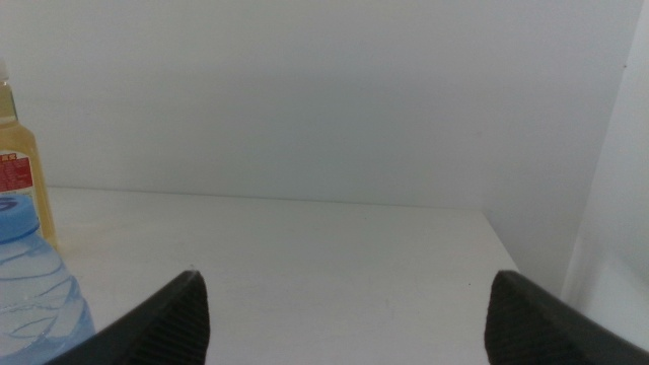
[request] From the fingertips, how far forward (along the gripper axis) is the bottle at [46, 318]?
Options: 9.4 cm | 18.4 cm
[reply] 9.4 cm
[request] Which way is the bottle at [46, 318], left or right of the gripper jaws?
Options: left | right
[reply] left
